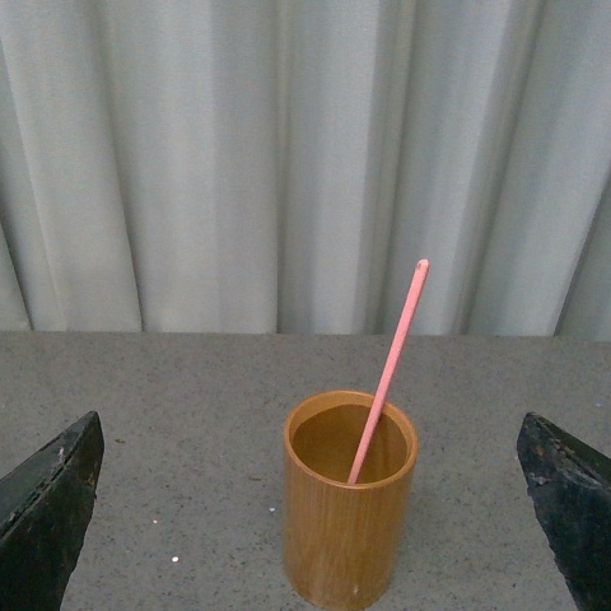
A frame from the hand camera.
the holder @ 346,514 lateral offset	right: 4 cm
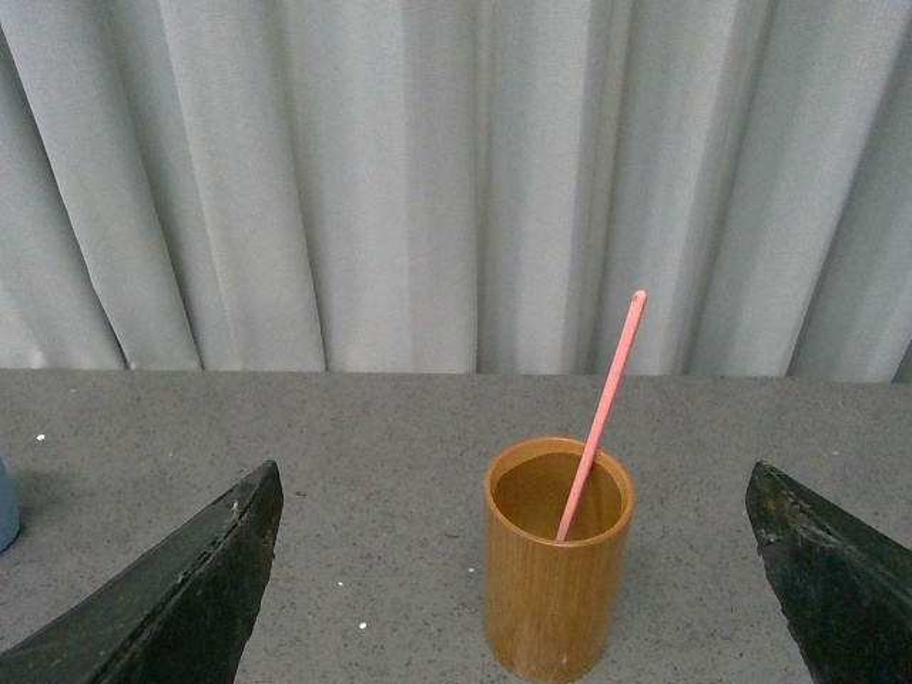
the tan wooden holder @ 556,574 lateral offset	right: 4 cm
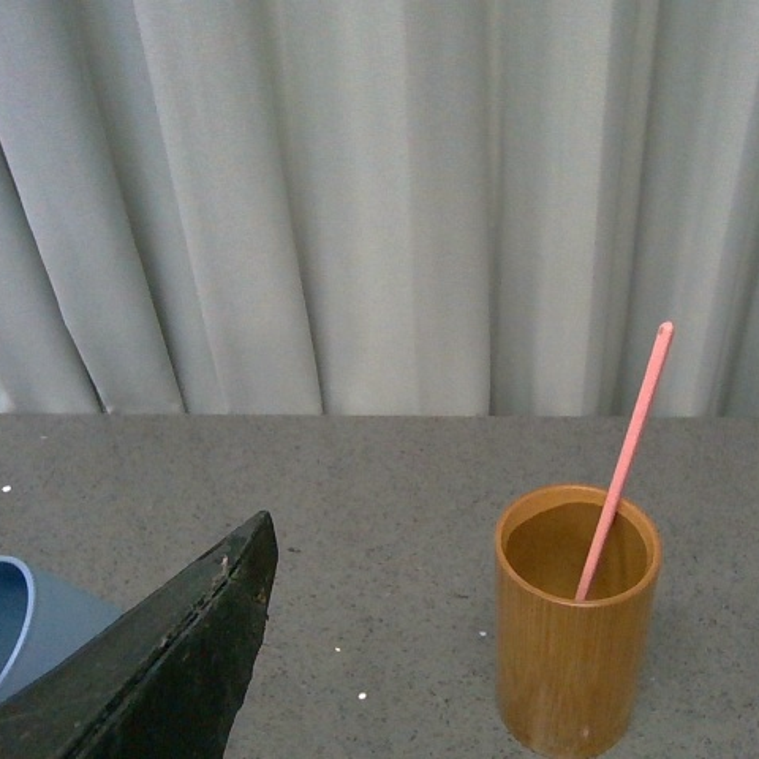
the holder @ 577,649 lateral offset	right: 4 cm
